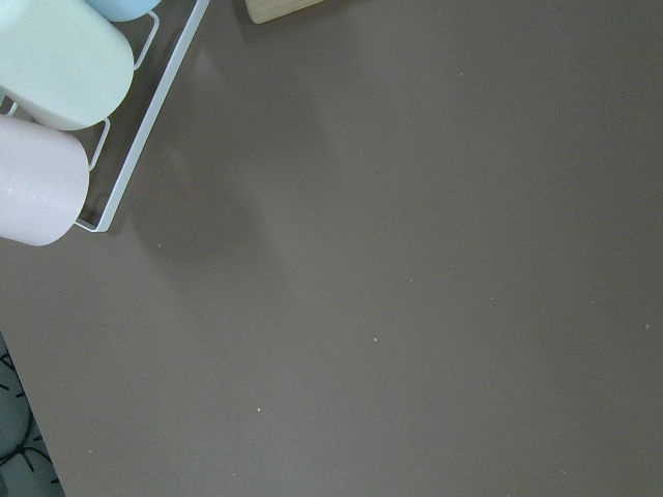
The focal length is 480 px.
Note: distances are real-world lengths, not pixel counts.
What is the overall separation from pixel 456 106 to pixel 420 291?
0.139 metres

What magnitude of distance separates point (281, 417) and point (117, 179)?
226 mm

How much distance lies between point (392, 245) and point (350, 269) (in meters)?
0.036

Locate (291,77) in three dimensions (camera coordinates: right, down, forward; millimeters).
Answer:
(-31, -132, 365)

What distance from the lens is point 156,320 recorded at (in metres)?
0.389

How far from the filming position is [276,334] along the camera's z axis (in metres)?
0.377

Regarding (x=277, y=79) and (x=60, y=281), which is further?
(x=60, y=281)

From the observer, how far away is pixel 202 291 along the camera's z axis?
0.383 m

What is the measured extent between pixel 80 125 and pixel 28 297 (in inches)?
7.41

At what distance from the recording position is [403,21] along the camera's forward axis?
353 mm

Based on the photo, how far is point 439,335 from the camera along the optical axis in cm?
36.2

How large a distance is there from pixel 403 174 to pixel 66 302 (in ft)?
0.959

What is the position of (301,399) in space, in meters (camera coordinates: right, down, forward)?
(-0.024, 0.116, 0.378)

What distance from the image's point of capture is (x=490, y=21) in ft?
1.134

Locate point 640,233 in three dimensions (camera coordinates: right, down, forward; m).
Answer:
(0.219, -0.013, 0.341)

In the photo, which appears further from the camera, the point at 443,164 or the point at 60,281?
the point at 60,281

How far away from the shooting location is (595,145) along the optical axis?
34.1cm

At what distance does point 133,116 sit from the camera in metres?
0.380

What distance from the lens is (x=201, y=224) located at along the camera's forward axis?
0.380 meters

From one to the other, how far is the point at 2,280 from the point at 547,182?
442mm

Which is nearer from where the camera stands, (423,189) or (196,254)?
(423,189)
